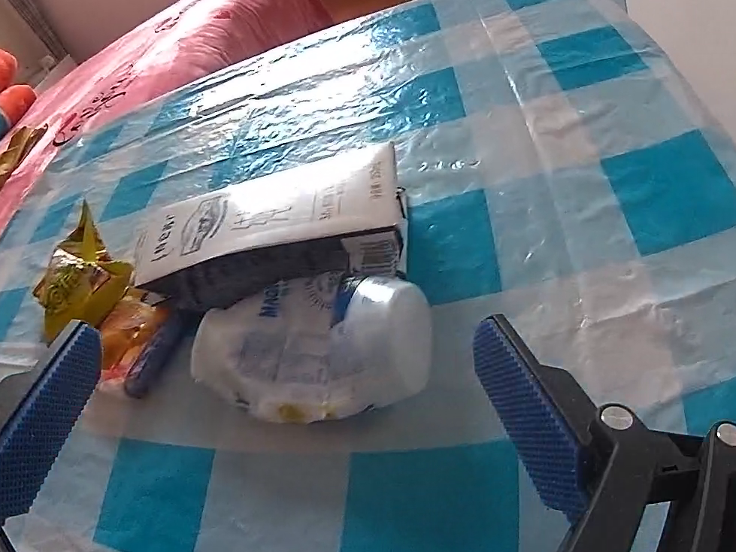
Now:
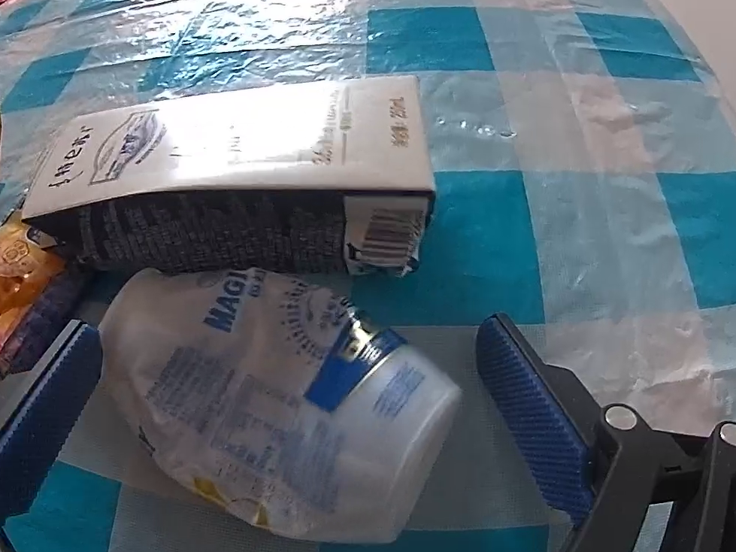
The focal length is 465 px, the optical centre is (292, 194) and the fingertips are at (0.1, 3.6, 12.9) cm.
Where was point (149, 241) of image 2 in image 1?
[226, 286]
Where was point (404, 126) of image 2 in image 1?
[379, 184]
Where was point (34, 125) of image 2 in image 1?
[134, 225]
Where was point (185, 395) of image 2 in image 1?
[260, 361]
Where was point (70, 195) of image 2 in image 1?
[167, 265]
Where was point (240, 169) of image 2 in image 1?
[276, 231]
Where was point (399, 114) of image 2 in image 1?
[376, 176]
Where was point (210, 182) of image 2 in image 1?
[258, 243]
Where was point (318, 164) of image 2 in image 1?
[323, 220]
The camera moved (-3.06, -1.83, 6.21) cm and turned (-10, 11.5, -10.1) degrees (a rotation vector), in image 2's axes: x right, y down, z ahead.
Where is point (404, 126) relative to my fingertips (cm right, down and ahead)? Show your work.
Match in image 1: (379, 184)
Lens distortion: small
Corrected for the turn = (379, 184) rotated by (10, -11.5, 10.1) degrees = (293, 110)
Parallax in x = 293 - 404 = -111 px
Pixels from centre = 293 - 292 = 1 px
Depth = (focal length · move right - pixels from centre · move ahead) / parallax = (465 · (-3.06) - 1 · 6.21) / (-111) = (-1422.9 - 6.21) / (-111) = -1429.11 / (-111) = 12.9 cm
Right of the camera = (x - centre x) · depth / focal length = (404 - 292) · 12.9 / 465 = 3.1 cm
Down from the camera = (y - centre y) · depth / focal length = (126 - 194) · 12.9 / 465 = -1.9 cm
Offset = (right, down, depth) - fingertips = (3.1, -1.9, 12.9) - (0.1, 3.6, 12.9) = (3.0, -5.5, 0.0) cm
Is that point where the fingertips would close? no
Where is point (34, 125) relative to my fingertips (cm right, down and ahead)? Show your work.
Match in image 1: (134, 225)
Lens distortion: too large to triangulate
Estimated depth ≈ 22.6 cm
Right of the camera ≈ -14.3 cm
Down from the camera ≈ -3.8 cm
Offset = (right, down, depth) - fingertips = (-14.3, -3.8, 22.6) - (0.1, 3.6, 12.9) = (-14.4, -7.4, 9.7) cm
Is that point where the fingertips would close? no
